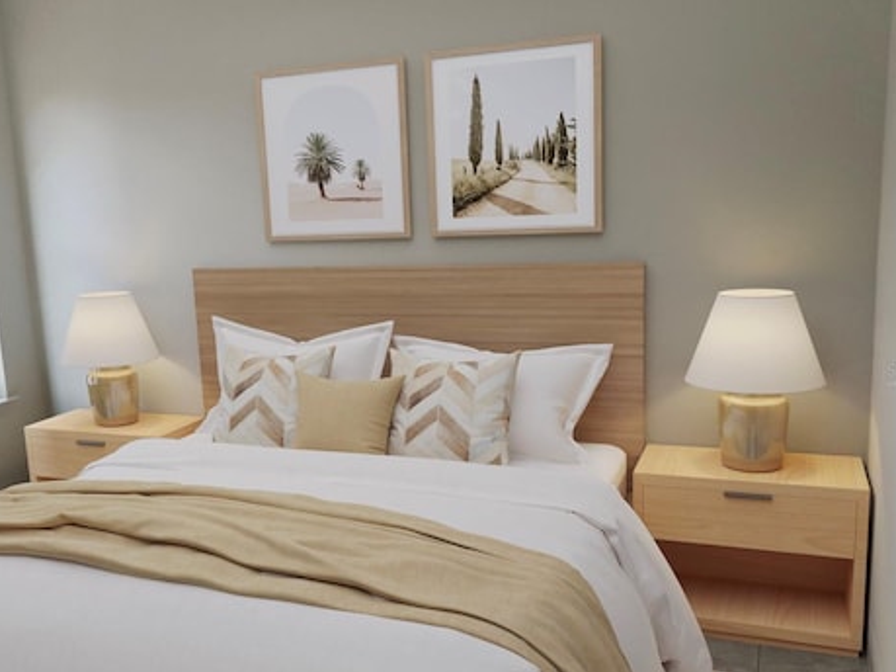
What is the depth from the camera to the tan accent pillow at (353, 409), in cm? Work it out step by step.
Edges: (294, 412), (394, 412)
True size parallel to the image plane ≈ 34.7 cm
Size in the image = 394 − 294 = 100 px
Focal length ≈ 960 px
Depth = focal length × true size ÷ size in the image = 960 × 34.7 ÷ 100 = 333.1 cm
